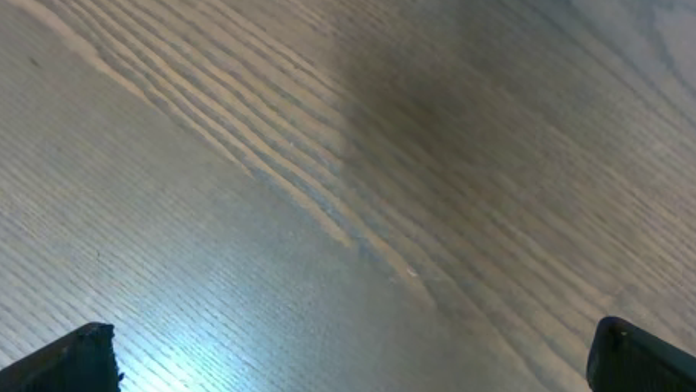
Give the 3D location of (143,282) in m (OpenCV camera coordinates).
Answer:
(-0.122, 0.051, 0.295)

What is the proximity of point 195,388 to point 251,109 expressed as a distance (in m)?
0.169

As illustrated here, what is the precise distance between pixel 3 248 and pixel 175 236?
0.099 meters

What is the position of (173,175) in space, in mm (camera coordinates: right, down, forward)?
(-106, -13, 302)

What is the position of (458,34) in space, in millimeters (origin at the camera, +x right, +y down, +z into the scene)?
(73, -107, 325)

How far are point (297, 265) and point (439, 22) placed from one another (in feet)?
0.601

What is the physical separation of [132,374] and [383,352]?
0.147 meters

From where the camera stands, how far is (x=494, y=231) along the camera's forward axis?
0.316m

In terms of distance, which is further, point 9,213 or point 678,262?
point 678,262

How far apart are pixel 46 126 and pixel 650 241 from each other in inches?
15.31

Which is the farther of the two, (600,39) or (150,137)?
(600,39)

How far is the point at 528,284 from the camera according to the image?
31.6cm

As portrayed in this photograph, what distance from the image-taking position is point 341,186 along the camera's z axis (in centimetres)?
31.0

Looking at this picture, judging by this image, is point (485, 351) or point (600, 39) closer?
point (485, 351)

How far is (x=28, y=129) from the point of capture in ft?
0.971

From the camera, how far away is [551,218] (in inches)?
12.62

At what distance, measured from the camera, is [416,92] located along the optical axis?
0.319m

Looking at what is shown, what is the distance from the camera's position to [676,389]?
7.4 cm

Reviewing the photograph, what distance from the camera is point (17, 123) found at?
296 millimetres

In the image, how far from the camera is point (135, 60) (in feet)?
1.000

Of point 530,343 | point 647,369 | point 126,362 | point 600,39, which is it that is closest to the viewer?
point 647,369

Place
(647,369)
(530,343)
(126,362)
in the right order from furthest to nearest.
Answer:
(530,343) → (126,362) → (647,369)

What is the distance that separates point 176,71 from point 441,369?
0.246 metres
